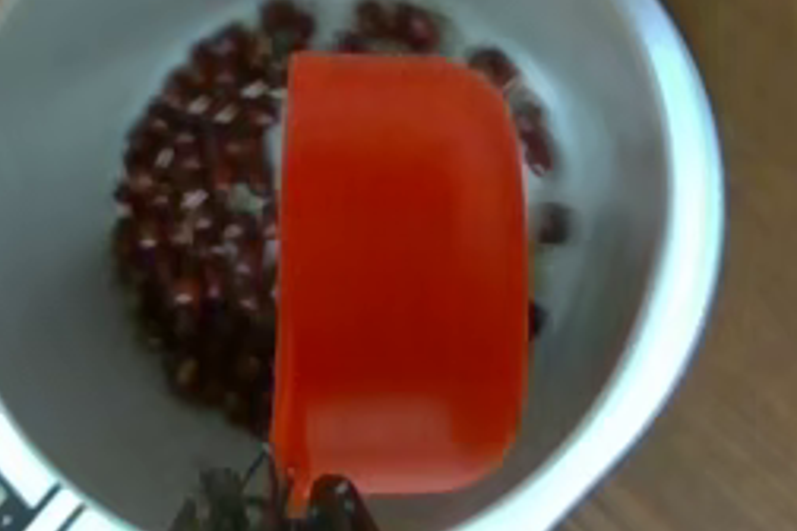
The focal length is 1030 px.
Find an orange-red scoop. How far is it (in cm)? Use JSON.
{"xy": [403, 181], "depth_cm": 10.9}
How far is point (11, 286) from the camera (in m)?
0.181
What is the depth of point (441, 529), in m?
0.150
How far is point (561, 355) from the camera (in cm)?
16.9
